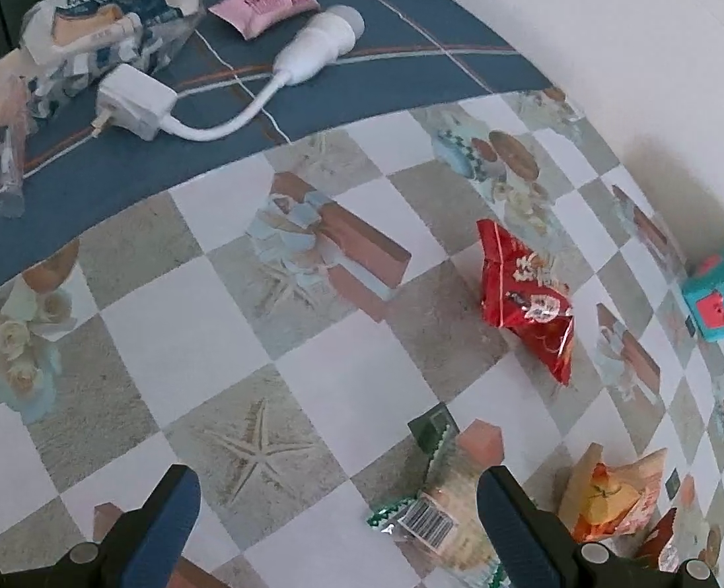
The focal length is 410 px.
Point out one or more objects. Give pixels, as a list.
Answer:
- clear cracker packet (442, 516)

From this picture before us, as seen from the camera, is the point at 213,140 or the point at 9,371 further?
the point at 213,140

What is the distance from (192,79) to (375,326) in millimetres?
221

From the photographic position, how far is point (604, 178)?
1.177 ft

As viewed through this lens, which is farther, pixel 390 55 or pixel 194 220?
pixel 390 55

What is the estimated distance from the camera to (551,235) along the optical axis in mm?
286

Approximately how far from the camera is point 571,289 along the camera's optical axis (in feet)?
0.885

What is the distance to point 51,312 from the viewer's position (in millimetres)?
160

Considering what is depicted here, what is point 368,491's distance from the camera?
0.173 m

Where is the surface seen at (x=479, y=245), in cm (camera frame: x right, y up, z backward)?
(7.6, 3.3, -25.5)

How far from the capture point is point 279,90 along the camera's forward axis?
263mm

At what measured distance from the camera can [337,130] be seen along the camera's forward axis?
0.260 meters

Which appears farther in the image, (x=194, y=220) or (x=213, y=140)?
(x=213, y=140)

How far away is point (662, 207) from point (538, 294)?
0.339 m

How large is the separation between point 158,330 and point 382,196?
0.495 ft

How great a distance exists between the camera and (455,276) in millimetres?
239

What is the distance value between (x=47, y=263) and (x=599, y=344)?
1.164 ft

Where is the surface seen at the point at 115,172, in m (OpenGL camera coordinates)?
(-0.142, 0.078, -0.202)
